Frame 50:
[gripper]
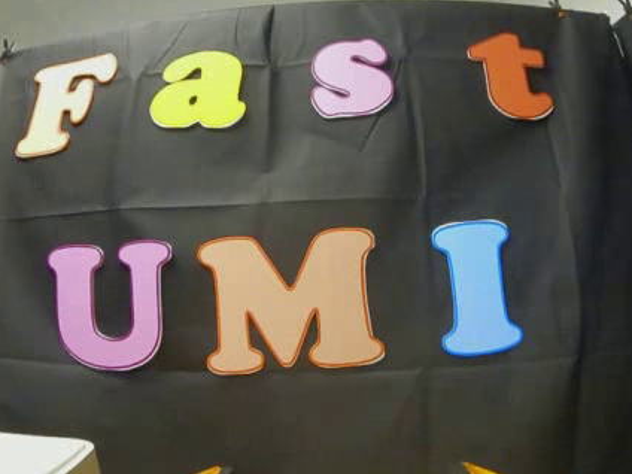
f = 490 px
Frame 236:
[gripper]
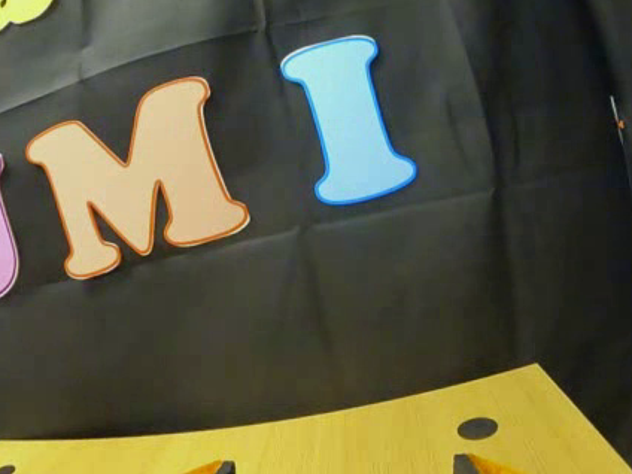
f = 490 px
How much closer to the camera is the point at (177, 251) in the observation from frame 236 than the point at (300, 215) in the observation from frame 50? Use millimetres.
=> 204 millimeters
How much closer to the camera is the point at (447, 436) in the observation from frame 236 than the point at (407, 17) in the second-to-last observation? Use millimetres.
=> 585 millimeters
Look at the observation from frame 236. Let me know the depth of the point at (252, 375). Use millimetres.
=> 797 millimeters
